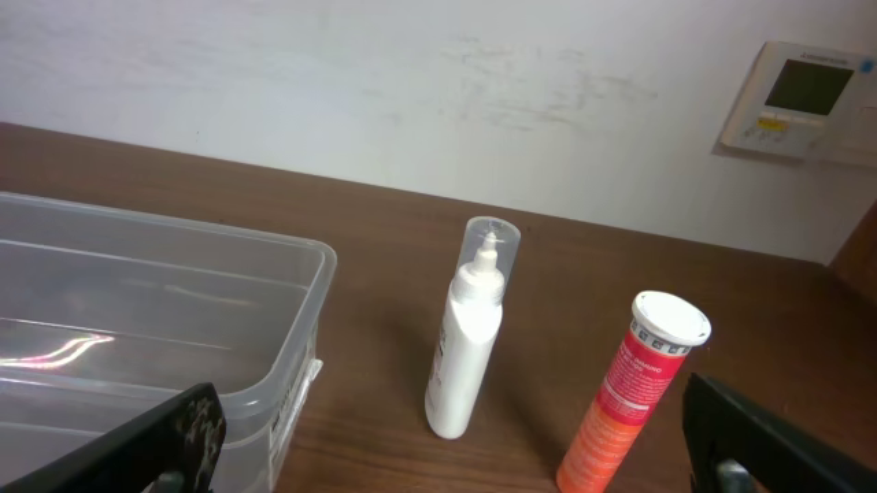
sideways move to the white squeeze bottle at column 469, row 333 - right by 0.02 metres
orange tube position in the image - column 633, row 395
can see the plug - NO
